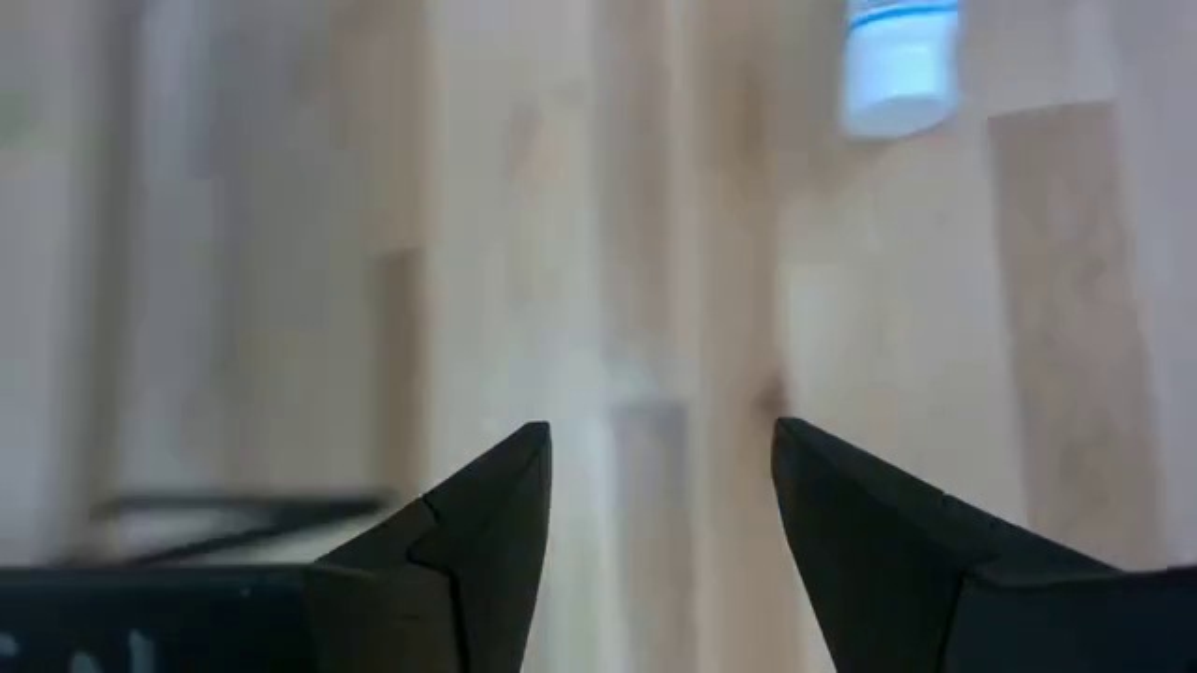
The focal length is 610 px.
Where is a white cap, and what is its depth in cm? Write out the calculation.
Location: (900, 57)
Edges: (847, 77), (957, 74)
Span in the image = √((957 − 847)² + (77 − 74)²) = 110 px
True span ≈ 4.0 cm
Depth = focal length × true span ÷ span in the image = 610 × 4.0 ÷ 110 = 22.2 cm
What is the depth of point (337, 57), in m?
0.337
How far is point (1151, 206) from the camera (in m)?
0.236
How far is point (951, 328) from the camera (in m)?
0.249
